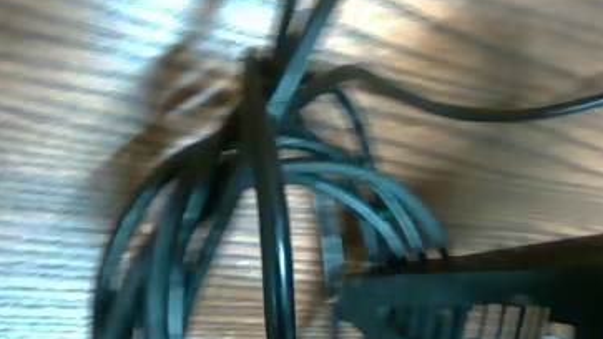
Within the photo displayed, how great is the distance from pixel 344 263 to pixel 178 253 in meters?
0.062

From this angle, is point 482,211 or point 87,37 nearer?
point 87,37

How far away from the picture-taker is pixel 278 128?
158 millimetres

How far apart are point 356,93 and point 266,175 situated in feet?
0.270

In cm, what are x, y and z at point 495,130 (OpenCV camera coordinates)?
(7.1, -1.4, 19.9)

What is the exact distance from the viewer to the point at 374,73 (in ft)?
0.572

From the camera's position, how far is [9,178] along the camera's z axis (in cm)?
14.0

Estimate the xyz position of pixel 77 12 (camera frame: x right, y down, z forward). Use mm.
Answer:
(-57, -40, 138)

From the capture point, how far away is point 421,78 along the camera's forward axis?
0.181 m

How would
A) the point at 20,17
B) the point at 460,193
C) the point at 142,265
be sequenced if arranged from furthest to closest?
the point at 460,193 > the point at 142,265 > the point at 20,17

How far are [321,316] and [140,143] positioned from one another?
88mm

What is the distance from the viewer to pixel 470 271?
0.141 meters

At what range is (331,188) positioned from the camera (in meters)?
0.164

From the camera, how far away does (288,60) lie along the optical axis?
16.0 cm

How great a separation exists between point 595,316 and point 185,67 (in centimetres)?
12.0

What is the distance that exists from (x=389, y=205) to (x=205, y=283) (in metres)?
0.063

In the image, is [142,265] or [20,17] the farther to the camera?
[142,265]

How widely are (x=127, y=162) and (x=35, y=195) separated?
0.026 meters

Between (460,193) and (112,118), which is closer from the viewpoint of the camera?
(112,118)

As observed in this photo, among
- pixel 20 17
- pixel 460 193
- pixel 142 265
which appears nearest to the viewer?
pixel 20 17

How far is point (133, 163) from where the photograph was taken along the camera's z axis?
152 millimetres

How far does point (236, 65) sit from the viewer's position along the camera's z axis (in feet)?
0.514

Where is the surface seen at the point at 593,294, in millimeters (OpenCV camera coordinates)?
(66, 28, 121)
